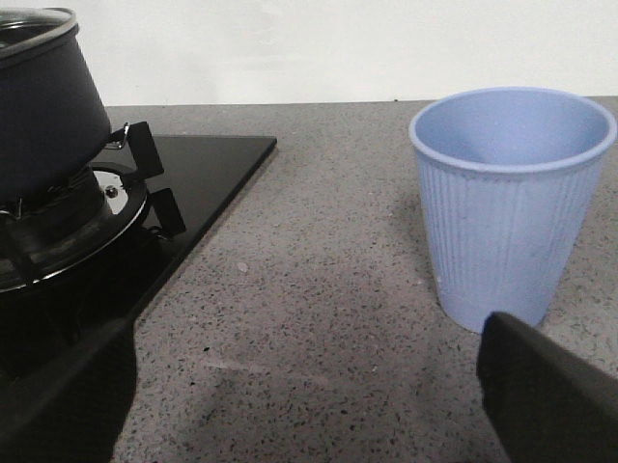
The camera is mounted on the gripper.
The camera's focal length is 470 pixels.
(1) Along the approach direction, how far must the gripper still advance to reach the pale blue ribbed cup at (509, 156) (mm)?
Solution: 132 mm
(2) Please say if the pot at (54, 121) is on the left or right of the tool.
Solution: Left
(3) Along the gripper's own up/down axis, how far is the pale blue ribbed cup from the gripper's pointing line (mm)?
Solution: Up: 18 mm
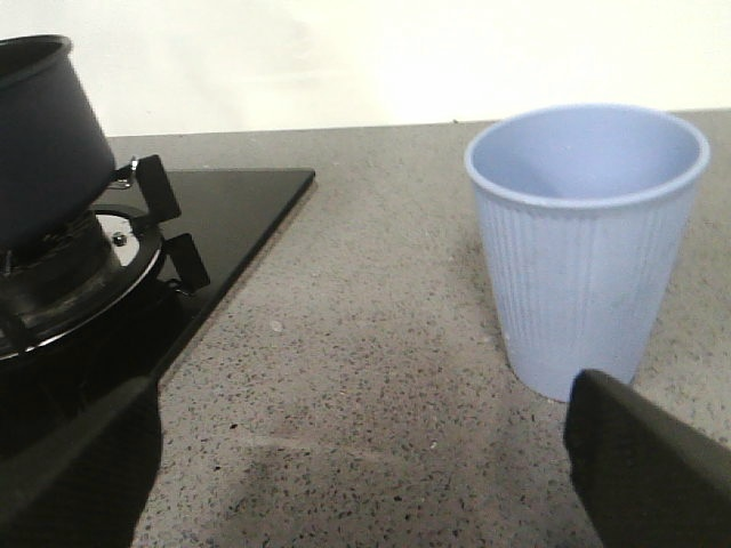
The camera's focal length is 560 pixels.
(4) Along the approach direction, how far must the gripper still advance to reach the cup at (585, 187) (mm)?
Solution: 131 mm
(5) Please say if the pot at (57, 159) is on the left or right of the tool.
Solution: Left
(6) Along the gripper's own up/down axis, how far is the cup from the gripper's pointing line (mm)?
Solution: Up: 17 mm
